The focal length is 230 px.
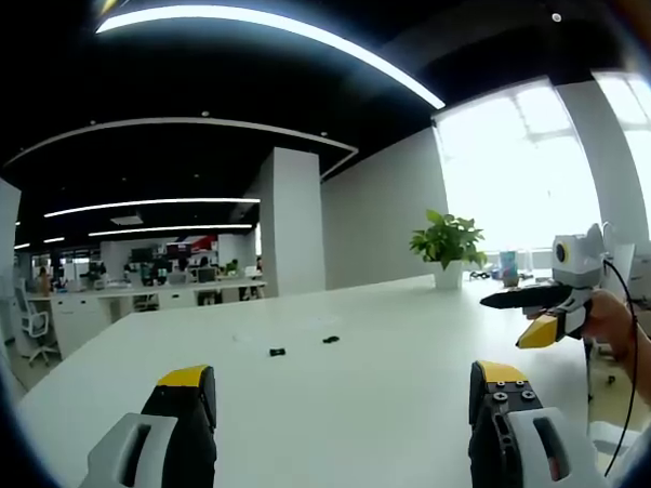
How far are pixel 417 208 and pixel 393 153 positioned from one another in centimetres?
88.4

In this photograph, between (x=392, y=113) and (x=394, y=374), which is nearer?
(x=394, y=374)

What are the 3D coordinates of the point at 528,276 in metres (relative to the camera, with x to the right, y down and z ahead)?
(1.092, 0.148, 0.870)

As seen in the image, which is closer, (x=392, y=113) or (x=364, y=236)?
(x=392, y=113)

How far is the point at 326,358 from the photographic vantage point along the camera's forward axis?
0.343m

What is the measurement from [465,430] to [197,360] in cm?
41.1

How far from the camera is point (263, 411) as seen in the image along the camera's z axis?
19.5 cm

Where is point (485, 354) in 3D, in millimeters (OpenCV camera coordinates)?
(242, 163, 257)

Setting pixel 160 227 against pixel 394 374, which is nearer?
pixel 394 374

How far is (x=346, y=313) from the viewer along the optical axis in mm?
665

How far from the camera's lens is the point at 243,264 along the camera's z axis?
17.396ft

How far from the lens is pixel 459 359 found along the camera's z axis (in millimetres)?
265

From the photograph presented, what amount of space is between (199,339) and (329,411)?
1.306 ft

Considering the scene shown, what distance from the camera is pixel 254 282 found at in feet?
8.550

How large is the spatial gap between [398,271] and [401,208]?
2.680 ft

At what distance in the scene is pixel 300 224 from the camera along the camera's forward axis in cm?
292.5

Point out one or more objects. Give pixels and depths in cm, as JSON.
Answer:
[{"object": "wide white table", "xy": [392, 346], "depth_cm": 36.7}, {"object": "potted plant", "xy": [449, 249], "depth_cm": 86.6}]

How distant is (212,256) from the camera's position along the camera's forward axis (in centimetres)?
497.7
